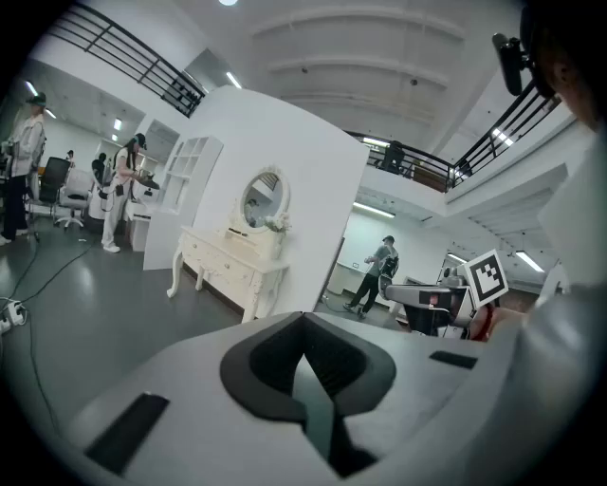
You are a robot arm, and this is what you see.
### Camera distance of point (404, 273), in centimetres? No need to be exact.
about 311 centimetres

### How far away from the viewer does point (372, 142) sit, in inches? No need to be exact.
about 114 inches

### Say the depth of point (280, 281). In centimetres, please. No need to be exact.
about 120 centimetres

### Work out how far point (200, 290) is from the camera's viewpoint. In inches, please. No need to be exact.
about 56 inches

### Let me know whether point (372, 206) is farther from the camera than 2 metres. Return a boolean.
true

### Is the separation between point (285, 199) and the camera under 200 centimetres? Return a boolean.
true

